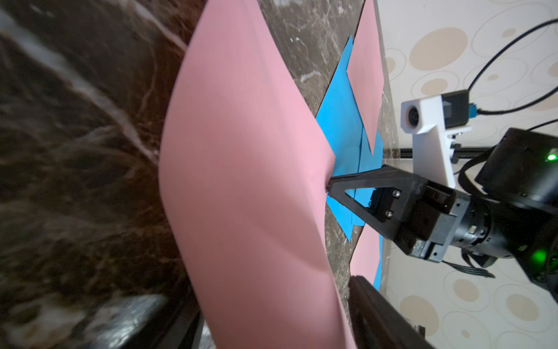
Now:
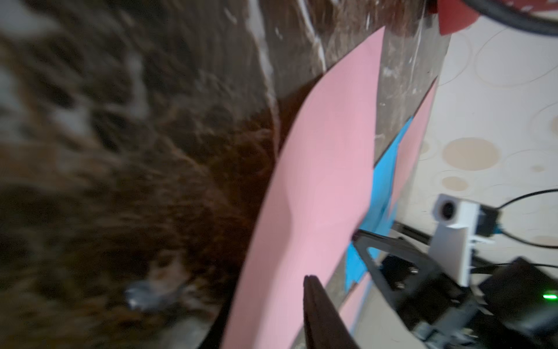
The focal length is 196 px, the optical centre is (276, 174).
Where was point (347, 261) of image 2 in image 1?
[333, 212]
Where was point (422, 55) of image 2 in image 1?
out of view
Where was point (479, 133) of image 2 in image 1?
[438, 24]
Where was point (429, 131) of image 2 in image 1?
[390, 45]
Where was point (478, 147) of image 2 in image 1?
[443, 38]
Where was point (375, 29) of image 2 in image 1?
out of view
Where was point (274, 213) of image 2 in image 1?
[181, 207]
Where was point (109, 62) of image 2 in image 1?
out of view
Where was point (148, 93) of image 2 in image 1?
out of view
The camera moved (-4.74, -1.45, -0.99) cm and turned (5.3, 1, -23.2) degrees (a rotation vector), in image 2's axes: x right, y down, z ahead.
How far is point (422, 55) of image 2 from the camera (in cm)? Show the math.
Match in image 1: out of view, so can't triangulate
Estimated depth ≈ 23.1 cm
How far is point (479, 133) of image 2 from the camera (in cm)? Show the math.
Match in image 1: (438, 24)
Lens distortion: small, but non-square pixels can throw off triangulation
Estimated depth ≈ 44.4 cm
